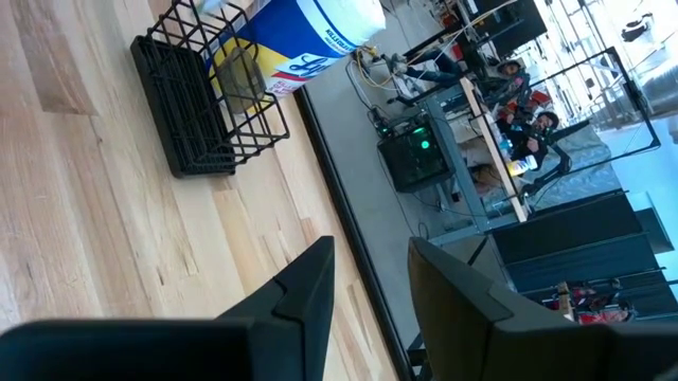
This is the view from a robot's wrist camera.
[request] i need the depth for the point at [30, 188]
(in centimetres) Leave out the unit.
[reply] 24.9
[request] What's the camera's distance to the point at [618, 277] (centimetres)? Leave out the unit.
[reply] 428.5
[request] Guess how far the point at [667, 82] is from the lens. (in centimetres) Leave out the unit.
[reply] 346.0
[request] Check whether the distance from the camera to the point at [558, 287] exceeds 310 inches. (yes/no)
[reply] No.
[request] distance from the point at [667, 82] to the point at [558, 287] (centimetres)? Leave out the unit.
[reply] 236.2
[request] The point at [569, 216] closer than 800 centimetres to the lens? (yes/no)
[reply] Yes.
